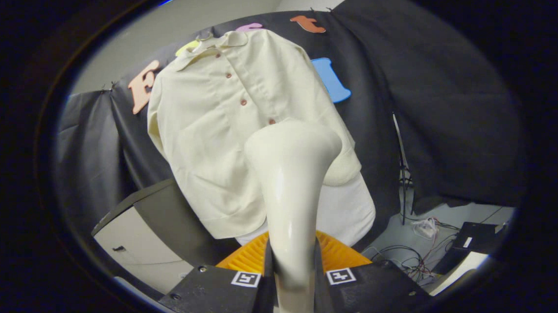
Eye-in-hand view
Looking through the camera, the grey floor seen at (398, 232) is about 34.8 inches away.
From the look of it, the spot at pixel (364, 147) is 28.5 inches from the camera.
The z-distance from the camera to the spot at pixel (424, 223) is 30.6 inches.
In camera coordinates, the spot at pixel (236, 271) has a depth of 2.4 inches.
The distance from the camera to the spot at pixel (364, 90) exceeds that to the spot at pixel (181, 90) by 14.8 inches.
